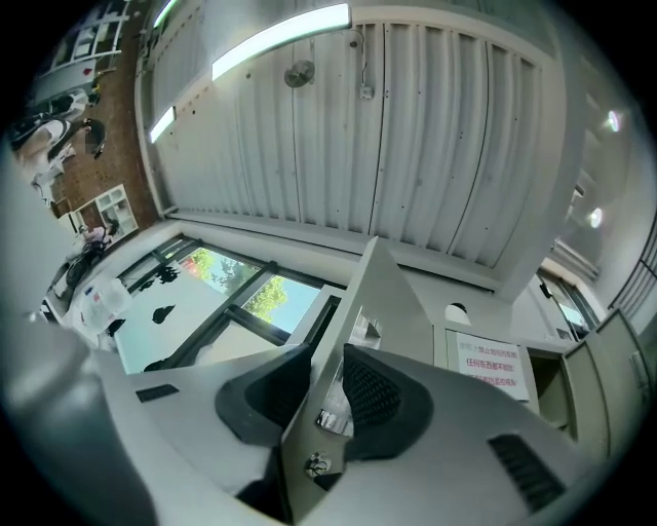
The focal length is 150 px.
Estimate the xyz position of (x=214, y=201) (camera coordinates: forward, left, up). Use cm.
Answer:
(200.5, 178.3, 103.1)

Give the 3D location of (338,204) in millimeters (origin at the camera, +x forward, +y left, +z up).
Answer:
(1345, -93, 568)

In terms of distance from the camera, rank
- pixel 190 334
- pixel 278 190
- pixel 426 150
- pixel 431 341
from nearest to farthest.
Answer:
1. pixel 431 341
2. pixel 426 150
3. pixel 190 334
4. pixel 278 190

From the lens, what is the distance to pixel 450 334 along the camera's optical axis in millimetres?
287

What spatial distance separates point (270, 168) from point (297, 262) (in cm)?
100.4

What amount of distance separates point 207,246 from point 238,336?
6.129 feet

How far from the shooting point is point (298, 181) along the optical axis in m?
1.34

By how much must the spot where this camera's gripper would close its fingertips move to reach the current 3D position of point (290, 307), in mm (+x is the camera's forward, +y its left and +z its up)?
(1193, 321, -293)

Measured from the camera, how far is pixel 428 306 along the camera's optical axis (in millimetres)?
920

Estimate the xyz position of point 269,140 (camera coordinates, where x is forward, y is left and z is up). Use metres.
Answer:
(1.186, 0.558, 1.218)

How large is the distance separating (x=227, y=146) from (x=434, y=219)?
2.32 m

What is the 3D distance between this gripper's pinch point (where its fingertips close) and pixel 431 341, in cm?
30.2

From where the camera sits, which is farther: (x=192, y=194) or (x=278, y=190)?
(x=192, y=194)

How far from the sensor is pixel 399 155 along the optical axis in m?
0.93

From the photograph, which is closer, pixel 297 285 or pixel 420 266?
pixel 420 266

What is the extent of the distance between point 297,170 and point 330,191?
1.219 feet

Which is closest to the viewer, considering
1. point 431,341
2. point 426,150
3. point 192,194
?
point 431,341

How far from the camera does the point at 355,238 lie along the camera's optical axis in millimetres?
1343

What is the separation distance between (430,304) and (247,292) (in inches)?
58.78

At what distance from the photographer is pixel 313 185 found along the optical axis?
1.32 meters

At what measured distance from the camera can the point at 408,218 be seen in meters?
1.17

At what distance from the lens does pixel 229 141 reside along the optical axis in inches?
51.82

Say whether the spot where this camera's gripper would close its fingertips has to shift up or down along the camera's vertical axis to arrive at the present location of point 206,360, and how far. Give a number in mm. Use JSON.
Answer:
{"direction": "down", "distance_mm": 612}

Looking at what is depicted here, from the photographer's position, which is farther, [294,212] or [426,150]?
[294,212]

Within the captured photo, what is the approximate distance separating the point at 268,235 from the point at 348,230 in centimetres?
86.0

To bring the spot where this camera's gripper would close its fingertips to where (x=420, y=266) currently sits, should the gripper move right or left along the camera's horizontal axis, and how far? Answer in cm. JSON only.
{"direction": "right", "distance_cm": 76.6}

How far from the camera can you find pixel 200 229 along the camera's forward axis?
2.04 metres
